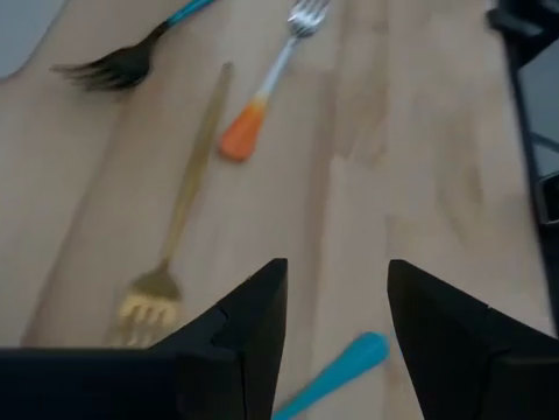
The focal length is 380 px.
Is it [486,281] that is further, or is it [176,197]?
[486,281]

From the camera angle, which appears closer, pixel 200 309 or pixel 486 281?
pixel 200 309

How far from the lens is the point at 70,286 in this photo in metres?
0.19

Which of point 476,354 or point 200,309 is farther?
point 200,309

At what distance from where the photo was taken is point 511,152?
0.34 metres

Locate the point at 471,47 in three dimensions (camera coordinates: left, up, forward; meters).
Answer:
(-0.205, 0.174, 0.388)

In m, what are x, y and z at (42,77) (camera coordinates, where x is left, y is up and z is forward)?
(0.137, 0.077, 0.229)

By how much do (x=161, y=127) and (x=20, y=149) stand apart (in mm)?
73

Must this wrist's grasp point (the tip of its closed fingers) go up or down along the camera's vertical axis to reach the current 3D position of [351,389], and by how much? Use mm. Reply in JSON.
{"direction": "down", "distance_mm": 82}

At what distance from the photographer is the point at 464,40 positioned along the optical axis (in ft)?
1.28

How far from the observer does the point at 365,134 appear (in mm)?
290

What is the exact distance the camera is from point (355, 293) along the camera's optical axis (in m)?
0.23

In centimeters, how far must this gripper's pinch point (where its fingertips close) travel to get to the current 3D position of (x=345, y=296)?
13.0

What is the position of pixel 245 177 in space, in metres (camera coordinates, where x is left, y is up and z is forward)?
(0.021, 0.020, 0.243)

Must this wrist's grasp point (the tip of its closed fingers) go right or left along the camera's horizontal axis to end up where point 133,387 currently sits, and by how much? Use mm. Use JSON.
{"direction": "left", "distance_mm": 32}

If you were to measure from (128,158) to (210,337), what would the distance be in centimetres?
18.7

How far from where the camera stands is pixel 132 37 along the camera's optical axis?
10.19 inches

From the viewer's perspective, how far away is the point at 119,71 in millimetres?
242

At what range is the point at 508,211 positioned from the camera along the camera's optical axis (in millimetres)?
307

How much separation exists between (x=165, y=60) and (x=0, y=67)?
0.296ft

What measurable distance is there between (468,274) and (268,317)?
24.2 cm

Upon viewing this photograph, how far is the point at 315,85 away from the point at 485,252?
7.31 inches

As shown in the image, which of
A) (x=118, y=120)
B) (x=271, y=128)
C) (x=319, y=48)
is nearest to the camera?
(x=118, y=120)

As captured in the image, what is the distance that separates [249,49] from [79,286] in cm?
19.9

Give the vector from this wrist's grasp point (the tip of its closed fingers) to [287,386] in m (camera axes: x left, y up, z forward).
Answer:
(0.015, -0.075, 0.093)

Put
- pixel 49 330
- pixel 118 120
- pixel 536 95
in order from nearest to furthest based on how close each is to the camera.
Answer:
pixel 49 330 < pixel 118 120 < pixel 536 95

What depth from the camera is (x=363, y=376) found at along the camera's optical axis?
21.5cm
